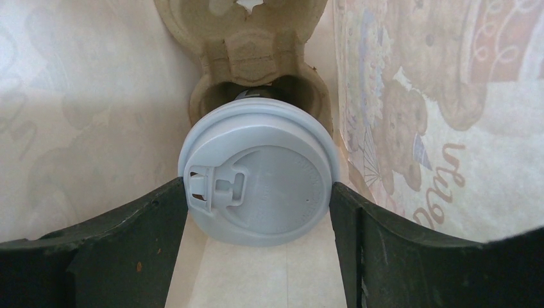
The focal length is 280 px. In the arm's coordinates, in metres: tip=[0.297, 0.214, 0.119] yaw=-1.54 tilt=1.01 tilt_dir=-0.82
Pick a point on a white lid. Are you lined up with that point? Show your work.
White lid: pixel (257, 166)
Going straight down, the gripper lands at: (258, 185)
Error right in the picture ~ -0.011 m
Error up in the picture ~ 0.016 m
Picture right, in the arm's axes = (cos(yaw), sin(yaw)) = (cos(-1.54), sin(-1.54)) = (0.031, -1.000)
Picture up, in the arm's axes = (-sin(yaw), cos(yaw)) = (1.000, 0.031)
Move = error right * picture right + error up * picture up = -0.011 * (0.031, -1.000) + 0.016 * (1.000, 0.031) = (0.016, 0.011) m
Goal = tip + move = (0.297, 0.214) + (0.016, 0.011) = (0.313, 0.225) m
Length of the move = sqrt(0.016**2 + 0.011**2) = 0.019 m
Lined up (within 0.02 m)? 0.019 < 0.02, so yes
